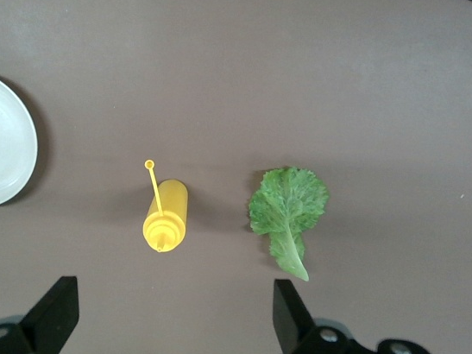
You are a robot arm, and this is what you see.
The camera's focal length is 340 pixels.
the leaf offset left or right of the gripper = right by 14.4 cm
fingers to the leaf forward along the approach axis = 32.9 cm
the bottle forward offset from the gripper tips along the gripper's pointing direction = 19.7 cm
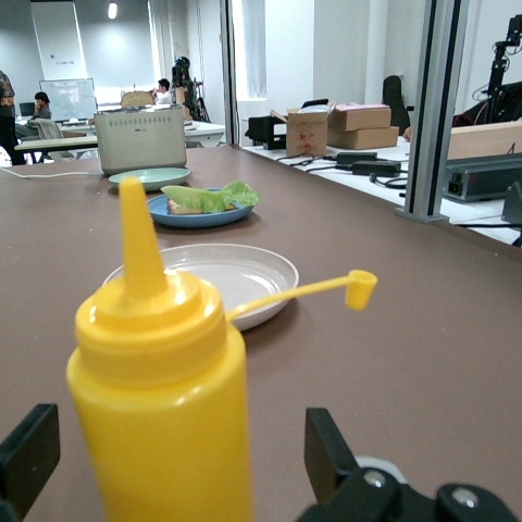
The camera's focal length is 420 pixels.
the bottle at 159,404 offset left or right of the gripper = left by 0.2 cm
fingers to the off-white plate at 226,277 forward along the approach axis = 31.1 cm
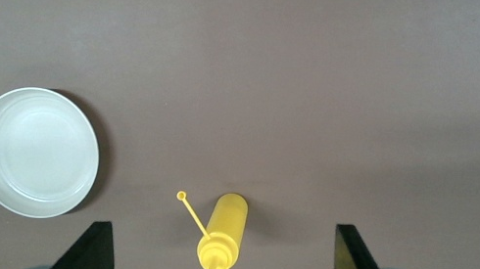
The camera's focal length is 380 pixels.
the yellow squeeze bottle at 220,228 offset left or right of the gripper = left by 2.3 cm
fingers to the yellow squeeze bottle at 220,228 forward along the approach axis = 26.3 cm
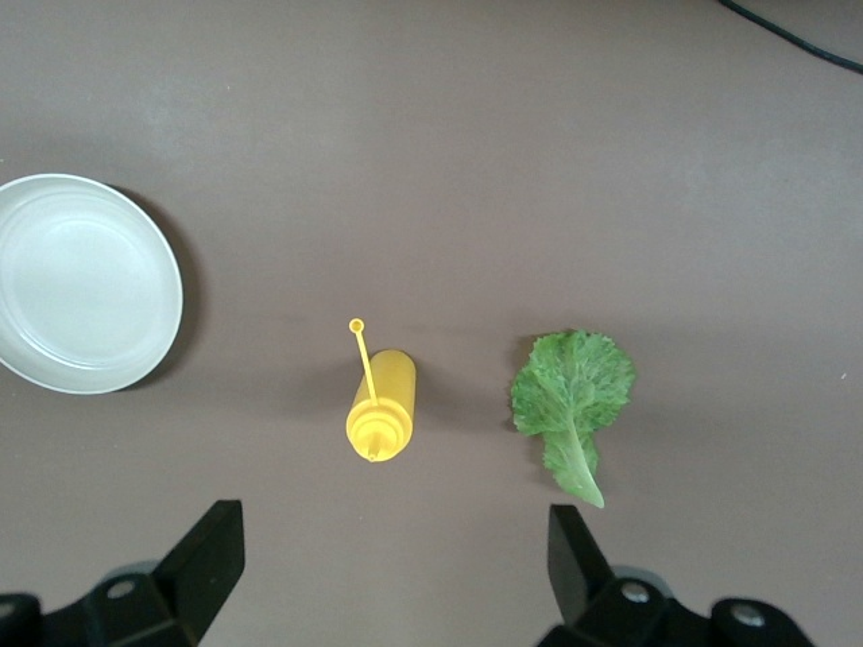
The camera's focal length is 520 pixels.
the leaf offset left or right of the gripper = right by 14.5 cm
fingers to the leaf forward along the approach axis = 33.0 cm
